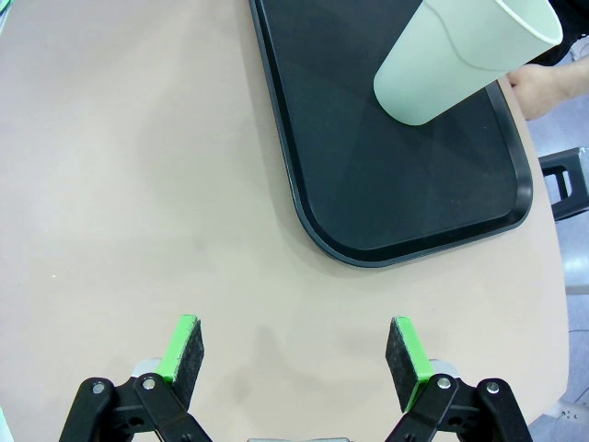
[request] Estimate the camera's range to pixel 477,32. In mm, please.
[reply] 145 millimeters
[request] Estimate the camera's range to pixel 392,285. In mm, please.
[reply] 261 millimeters
[request] Estimate the camera's range to pixel 489,389. In mm, please.
[reply] 77 millimeters
[request] Estimate the camera's range to pixel 231,120. In mm, please.
[reply] 256 millimeters
[request] Estimate the camera's range to pixel 459,24. In mm, please.
[reply] 151 millimeters
[request] Estimate the camera's range to pixel 105,196. In mm, please.
[reply] 227 millimeters
[request] Give me the depth of pixel 140,94. In mm, please.
[reply] 243 millimeters
[request] How far would I have to move to get from pixel 231,120 to pixel 392,285 in a straight line? In mm, please.
[reply] 187 millimeters
